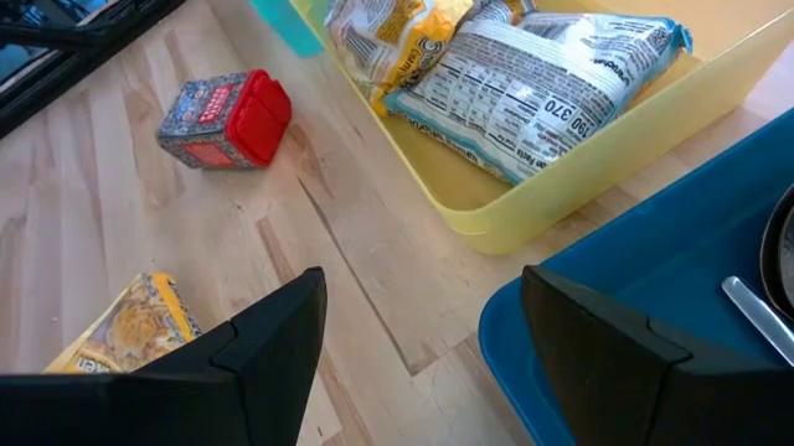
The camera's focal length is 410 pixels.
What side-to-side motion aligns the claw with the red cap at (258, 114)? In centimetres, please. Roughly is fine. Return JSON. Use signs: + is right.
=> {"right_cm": -11}
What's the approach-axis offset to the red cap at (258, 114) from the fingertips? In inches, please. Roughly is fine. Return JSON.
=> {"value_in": 8}
